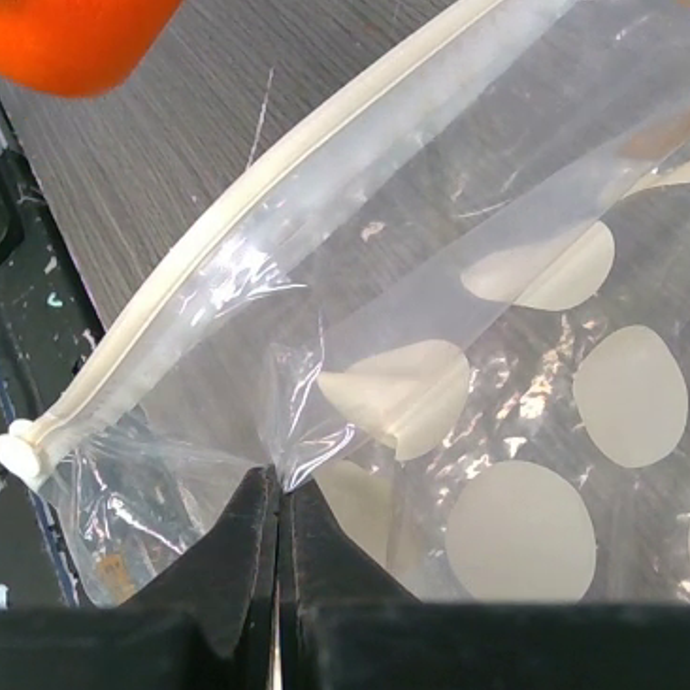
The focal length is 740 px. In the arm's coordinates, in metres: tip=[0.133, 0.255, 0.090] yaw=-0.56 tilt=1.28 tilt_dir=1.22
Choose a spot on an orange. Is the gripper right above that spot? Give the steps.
Orange: at (80, 10)
Going straight down, the gripper lands at: (434, 534)
Error right in the image ≈ -0.013 m
Error up in the image ≈ 0.089 m
Image right, in the arm's axes = (cos(yaw), sin(yaw)) = (cos(-0.56), sin(-0.56)) = (0.847, -0.531)
Image up, in the arm's axes = (-sin(yaw), cos(yaw)) = (0.531, 0.847)
Move = error right * image right + error up * image up = -0.013 * (0.847, -0.531) + 0.089 * (0.531, 0.847) = (0.036, 0.082) m
Goal = tip + move = (0.133, 0.255) + (0.036, 0.082) = (0.169, 0.337) m
Distance to move = sqrt(0.036^2 + 0.082^2) = 0.090 m
Lined up (within 0.02 m)? 0.090 >= 0.02, so no
